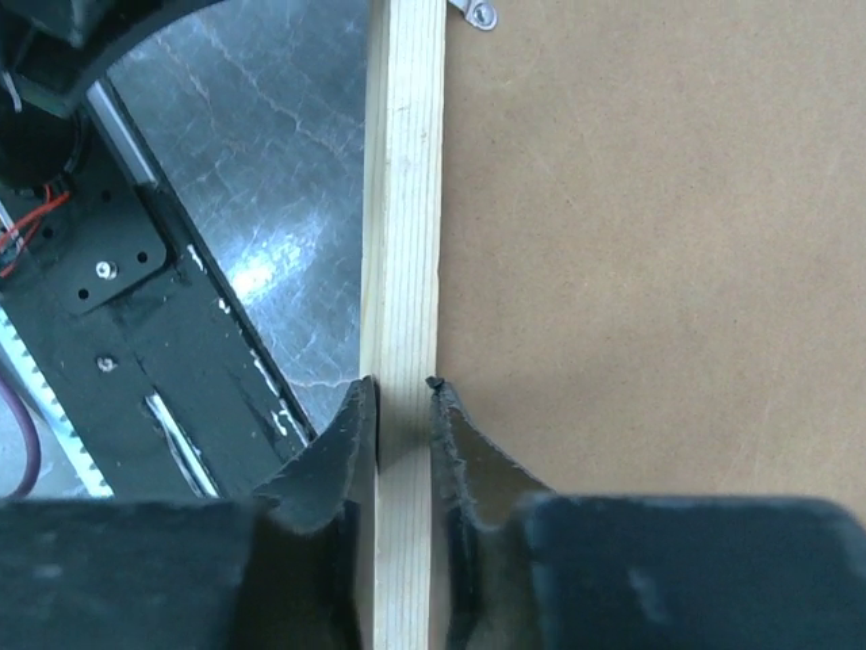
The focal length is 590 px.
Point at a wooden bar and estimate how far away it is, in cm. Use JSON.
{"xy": [403, 203], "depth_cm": 15.5}
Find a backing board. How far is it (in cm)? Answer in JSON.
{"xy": [681, 271], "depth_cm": 20.8}
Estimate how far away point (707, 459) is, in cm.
21.1
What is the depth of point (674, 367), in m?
0.207
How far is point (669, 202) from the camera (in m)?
0.207
